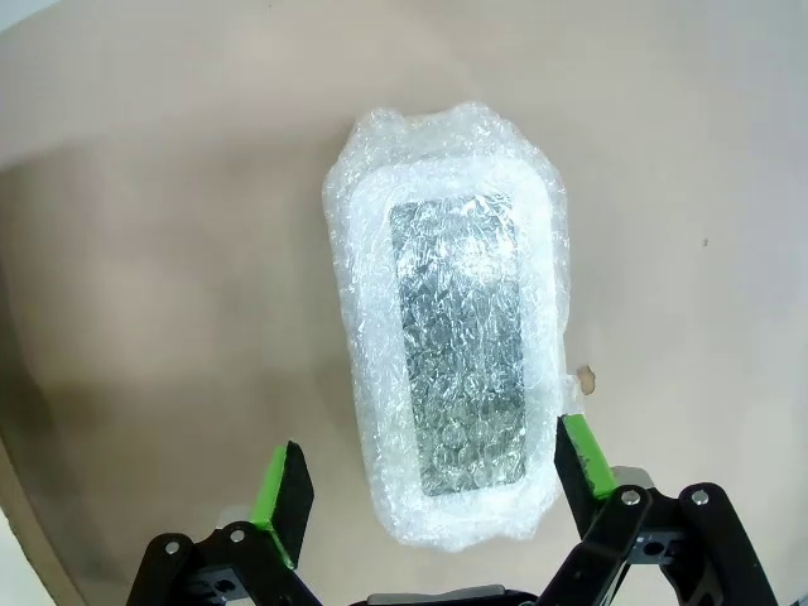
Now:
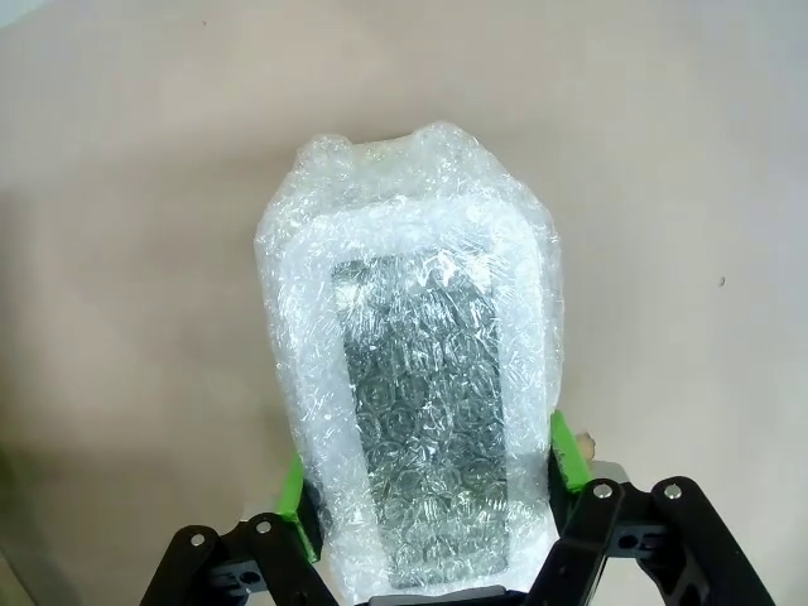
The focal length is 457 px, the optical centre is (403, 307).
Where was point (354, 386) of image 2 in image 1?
[404, 303]
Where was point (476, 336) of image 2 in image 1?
[501, 264]
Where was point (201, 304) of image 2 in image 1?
[261, 250]
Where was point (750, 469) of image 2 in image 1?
[737, 424]
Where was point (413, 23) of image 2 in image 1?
[447, 23]
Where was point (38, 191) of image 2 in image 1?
[107, 149]
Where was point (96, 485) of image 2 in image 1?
[141, 423]
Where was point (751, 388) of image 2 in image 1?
[734, 346]
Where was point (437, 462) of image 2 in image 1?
[469, 370]
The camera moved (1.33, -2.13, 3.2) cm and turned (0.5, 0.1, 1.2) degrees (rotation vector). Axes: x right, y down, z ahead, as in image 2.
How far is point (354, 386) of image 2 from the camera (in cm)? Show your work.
Match in image 1: (404, 303)
Lens distortion: small
With the camera's turn undone = (404, 303) rotated by (-0.5, -0.1, -1.2) degrees = (403, 307)
Shift in y = 307 − 386 = -79 px
Pixels from centre = 307 − 307 = 0 px
Depth = (focal length × move down − pixels from centre × move ahead) ÷ shift = (457 × (-2.13) − 0 × 3.2) ÷ (-79) = (-973.41 − 0) ÷ (-79) = -973.41 ÷ (-79) = 12.3 cm
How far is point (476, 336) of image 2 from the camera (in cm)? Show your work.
Match in image 1: (501, 264)
Lens distortion: small
With the camera's turn undone = (501, 264) rotated by (-0.5, -0.1, -1.2) degrees = (499, 266)
Shift in y = 266 − 336 = -70 px
Pixels from centre = 266 − 307 = -41 px
Depth = (focal length × move down − pixels from centre × move ahead) ÷ shift = (457 × (-2.13) − (-41) × 3.2) ÷ (-70) = (-973.41 − (-131.2)) ÷ (-70) = -842.21 ÷ (-70) = 12.0 cm
